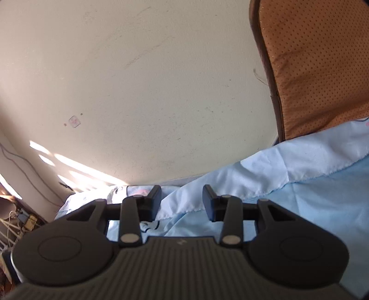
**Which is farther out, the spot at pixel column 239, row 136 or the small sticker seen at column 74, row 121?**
The more distant is the small sticker seen at column 74, row 121.

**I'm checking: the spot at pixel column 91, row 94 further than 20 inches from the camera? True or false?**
False.

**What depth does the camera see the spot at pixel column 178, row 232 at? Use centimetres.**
It's about 24.3 centimetres away.

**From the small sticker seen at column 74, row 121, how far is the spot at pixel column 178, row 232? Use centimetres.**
29.9 centimetres or so.

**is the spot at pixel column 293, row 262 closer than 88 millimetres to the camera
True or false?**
True.

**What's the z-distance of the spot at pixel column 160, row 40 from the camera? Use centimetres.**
The depth is 19.1 centimetres.

